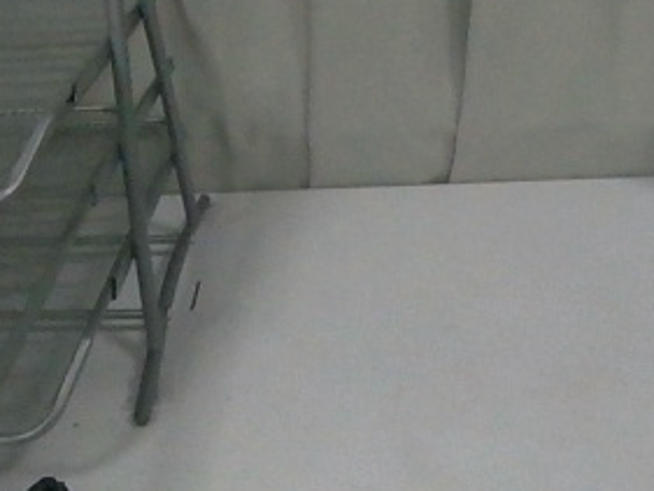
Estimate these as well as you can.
the surface at column 434, row 12 depth beyond the surface at column 627, row 371 (cm) = 14
further back: the surface at column 350, row 33 or the surface at column 420, row 340 = surface at column 350, row 33
depth at the surface at column 145, row 317 (cm) = 56
range to the surface at column 573, row 466 (cm) = 48
